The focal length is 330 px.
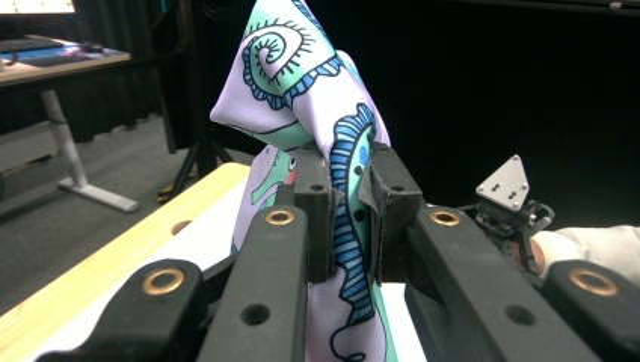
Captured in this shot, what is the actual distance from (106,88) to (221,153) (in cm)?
121.9

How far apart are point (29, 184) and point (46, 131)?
0.480 m

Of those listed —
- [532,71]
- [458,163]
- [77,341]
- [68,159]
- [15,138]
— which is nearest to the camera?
[77,341]

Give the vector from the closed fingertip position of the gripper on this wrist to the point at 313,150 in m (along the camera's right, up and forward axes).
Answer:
(-0.007, 0.006, 0.000)

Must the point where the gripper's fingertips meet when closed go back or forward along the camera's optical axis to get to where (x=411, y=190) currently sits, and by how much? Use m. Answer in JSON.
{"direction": "back", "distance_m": 0.026}

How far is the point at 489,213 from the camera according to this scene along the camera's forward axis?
440mm

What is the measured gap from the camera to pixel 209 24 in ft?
4.408

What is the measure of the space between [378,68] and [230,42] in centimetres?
66.2

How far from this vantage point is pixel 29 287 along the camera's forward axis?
122.8cm

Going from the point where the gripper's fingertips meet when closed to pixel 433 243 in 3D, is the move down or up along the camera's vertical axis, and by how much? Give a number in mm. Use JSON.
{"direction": "down", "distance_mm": 18}

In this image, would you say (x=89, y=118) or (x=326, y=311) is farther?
(x=89, y=118)

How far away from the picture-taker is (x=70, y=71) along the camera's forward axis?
104.5cm

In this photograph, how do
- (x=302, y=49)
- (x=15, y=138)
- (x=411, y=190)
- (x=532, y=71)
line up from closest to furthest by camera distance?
(x=411, y=190) → (x=302, y=49) → (x=532, y=71) → (x=15, y=138)

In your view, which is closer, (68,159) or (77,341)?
(77,341)

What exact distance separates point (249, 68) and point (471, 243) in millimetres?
90

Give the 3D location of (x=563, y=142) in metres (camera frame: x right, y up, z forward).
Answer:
(0.752, 0.120, 1.003)

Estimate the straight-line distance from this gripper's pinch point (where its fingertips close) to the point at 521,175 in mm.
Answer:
397

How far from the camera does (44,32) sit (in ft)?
5.873

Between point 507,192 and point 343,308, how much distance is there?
39.3 centimetres

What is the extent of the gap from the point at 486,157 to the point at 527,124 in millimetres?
152

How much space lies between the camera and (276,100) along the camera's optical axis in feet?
0.371

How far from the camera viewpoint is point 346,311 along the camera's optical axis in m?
0.094

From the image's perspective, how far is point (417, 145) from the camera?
43.94 inches

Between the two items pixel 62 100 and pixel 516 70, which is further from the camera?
pixel 62 100

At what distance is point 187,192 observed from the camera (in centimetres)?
67.4

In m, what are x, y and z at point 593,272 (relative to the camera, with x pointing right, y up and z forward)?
(0.052, -0.017, 0.061)

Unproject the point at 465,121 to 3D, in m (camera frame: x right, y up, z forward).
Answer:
(0.468, 0.193, 1.050)
